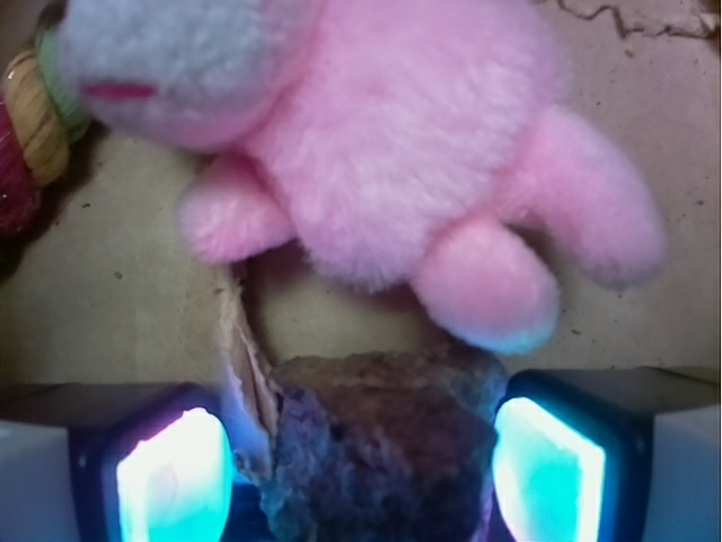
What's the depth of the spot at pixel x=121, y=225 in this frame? 2.3 in
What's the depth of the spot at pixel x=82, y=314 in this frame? 2.4 in
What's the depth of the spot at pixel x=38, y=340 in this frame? 2.4 in
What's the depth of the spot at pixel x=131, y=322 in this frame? 2.4 in
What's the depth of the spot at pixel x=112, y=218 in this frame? 2.3 in
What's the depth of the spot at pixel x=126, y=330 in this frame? 2.4 in
